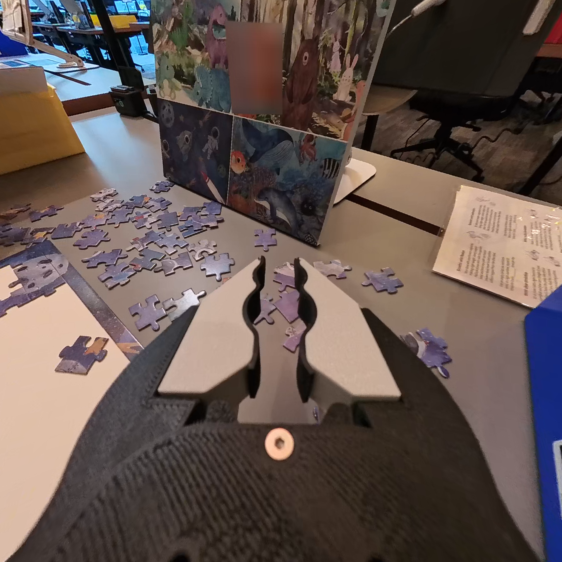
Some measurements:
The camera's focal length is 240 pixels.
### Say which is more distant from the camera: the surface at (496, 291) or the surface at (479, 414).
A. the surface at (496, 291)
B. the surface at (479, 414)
A

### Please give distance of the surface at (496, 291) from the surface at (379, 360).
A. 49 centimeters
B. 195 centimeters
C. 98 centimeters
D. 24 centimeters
D

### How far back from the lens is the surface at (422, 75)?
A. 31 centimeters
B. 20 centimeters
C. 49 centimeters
B

